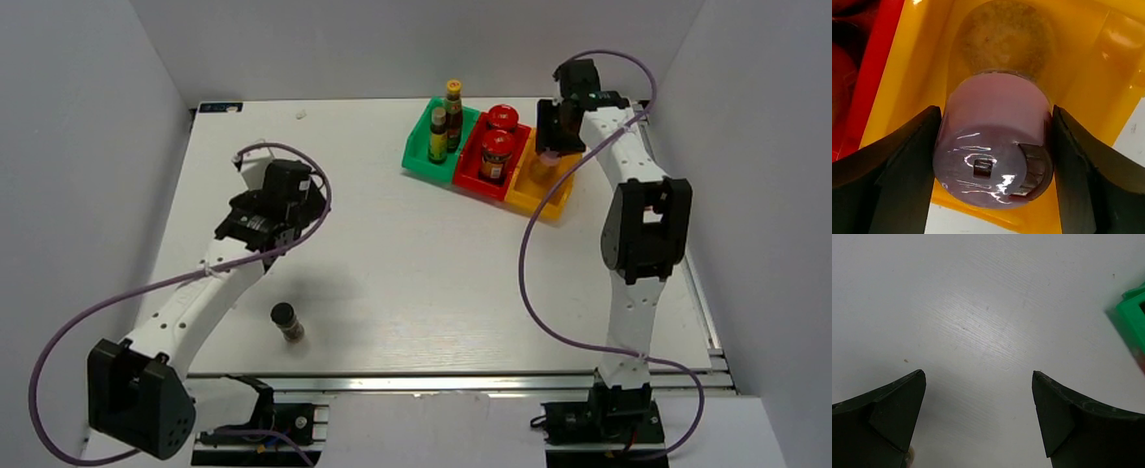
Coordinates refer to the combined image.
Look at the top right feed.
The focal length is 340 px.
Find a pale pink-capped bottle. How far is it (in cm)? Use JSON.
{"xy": [994, 140], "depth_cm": 12.4}
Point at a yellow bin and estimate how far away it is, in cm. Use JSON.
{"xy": [1116, 49], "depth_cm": 19.0}
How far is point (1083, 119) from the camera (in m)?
0.20
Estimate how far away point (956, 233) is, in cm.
28.2
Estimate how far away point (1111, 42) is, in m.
0.20
